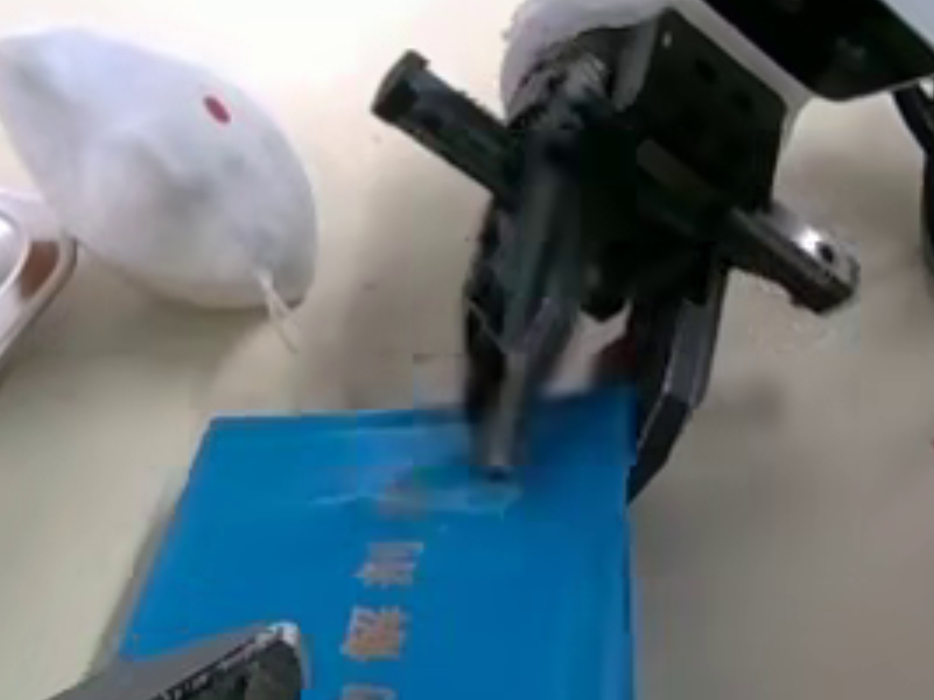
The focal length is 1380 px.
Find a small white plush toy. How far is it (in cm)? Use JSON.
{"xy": [159, 162], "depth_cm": 29.4}
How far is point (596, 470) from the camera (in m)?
0.251
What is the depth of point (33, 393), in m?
0.308
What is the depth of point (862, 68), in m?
0.248
